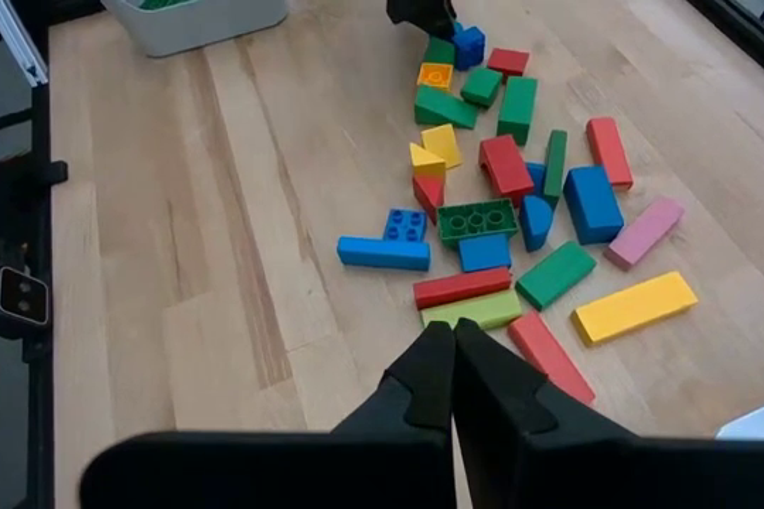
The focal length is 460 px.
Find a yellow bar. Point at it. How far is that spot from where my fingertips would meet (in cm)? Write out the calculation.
Where the fingertips would meet: pixel (455, 334), depth ~ 10.9 cm
Yellow bar: pixel (658, 297), depth ~ 34.7 cm
Ahead = object depth - fingertip depth = 34.7 - 10.9 = 23.8 cm
Right of the fingertips ~ 17.8 cm
Down from the fingertips ~ 1.3 cm
Total distance = sqrt(ahead**2 + right**2 + down**2) = sqrt(23.8**2 + 17.8**2 + 1.3**2) = 29.7 cm
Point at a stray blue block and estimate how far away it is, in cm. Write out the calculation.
Position in the image: (596, 214)
Edge pixels: (579, 168), (606, 242)
Apparent size = sqrt((606 - 579)**2 + (242 - 168)**2) = 79 px
True size ~ 6.7 cm
Distance = focal length * true size / apparent size = 460 * 6.7 / 79 = 39.0 cm
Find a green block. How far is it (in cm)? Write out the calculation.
Position in the image: (542, 284)
Edge pixels: (544, 260), (567, 290)
Apparent size = sqrt((567 - 544)**2 + (290 - 260)**2) = 38 px
True size ~ 3.0 cm
Distance = focal length * true size / apparent size = 460 * 3.0 / 38 = 36.3 cm
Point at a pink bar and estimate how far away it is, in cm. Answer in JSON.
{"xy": [633, 242], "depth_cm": 37.0}
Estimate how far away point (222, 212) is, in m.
0.43
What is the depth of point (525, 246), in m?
0.39
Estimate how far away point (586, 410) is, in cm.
6.4
